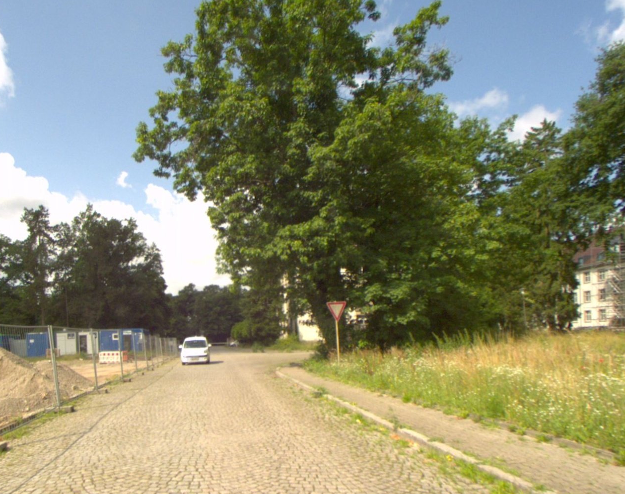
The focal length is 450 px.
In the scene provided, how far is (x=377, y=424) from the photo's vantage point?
791 centimetres

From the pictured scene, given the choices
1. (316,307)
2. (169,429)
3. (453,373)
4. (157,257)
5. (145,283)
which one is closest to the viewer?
(169,429)

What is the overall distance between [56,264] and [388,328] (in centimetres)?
6033

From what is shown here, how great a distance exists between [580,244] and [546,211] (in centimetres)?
1024

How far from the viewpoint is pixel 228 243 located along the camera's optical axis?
20.2 metres

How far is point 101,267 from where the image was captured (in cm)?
6282

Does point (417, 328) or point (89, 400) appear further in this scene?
point (417, 328)

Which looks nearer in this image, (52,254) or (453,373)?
(453,373)

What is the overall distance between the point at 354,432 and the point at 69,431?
5.29 metres

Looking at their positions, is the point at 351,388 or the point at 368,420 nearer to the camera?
the point at 368,420

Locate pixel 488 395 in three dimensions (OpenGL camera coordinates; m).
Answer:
(2.92, -2.57, -8.21)

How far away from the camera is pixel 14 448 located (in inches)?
239

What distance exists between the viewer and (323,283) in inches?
905

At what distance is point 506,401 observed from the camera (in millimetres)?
7503

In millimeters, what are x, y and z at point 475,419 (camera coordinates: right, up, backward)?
(2573, -2804, -7671)

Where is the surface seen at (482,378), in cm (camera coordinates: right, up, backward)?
(297, -239, -872)

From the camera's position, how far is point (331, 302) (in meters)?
20.1

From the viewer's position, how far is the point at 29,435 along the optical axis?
700cm

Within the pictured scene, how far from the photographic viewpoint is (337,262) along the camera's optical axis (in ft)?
61.1

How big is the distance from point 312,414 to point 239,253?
41.5 feet

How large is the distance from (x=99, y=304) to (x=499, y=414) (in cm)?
6542

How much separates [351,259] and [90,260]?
56547 mm

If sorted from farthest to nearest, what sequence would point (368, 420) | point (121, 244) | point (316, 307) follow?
point (121, 244) > point (316, 307) > point (368, 420)
